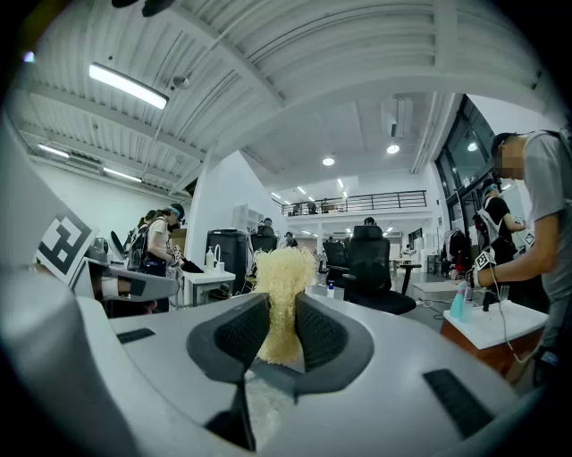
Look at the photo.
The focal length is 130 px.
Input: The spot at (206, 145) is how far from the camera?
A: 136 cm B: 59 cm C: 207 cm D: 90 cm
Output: C
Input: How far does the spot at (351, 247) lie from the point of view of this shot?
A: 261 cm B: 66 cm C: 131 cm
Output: C
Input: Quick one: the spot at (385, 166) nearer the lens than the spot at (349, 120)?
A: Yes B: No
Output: B
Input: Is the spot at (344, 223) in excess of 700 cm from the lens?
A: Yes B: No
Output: B
